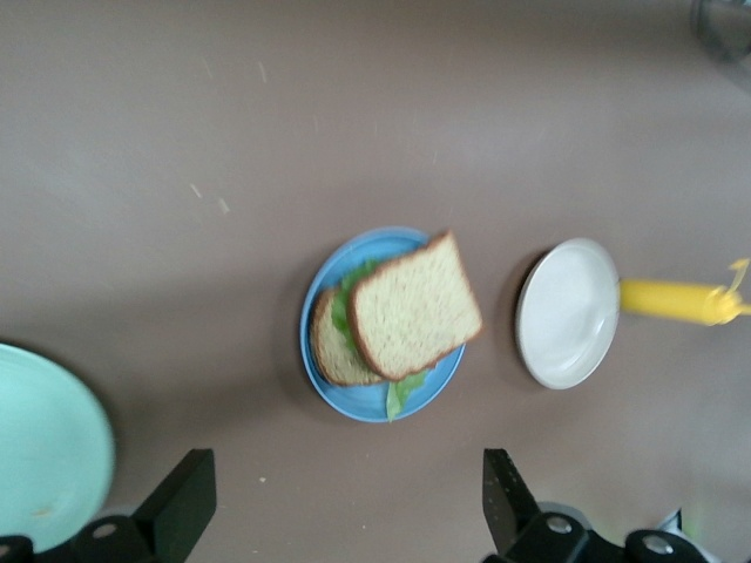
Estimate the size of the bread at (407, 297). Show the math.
Real size ≈ 10.5 cm
Edges: (389, 260), (439, 359)
Apparent size = sqrt((439 - 389)^2 + (359 - 260)^2) = 111 px
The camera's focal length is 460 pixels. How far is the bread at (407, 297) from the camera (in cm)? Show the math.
Depth = focal length * real size / apparent size = 460 * 10.5 / 111 = 43.5 cm
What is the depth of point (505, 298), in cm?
57.9
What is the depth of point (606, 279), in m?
0.653
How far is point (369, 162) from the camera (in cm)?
46.2
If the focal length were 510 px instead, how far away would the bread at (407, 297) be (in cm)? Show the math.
Depth = focal length * real size / apparent size = 510 * 10.5 / 111 = 48.2 cm
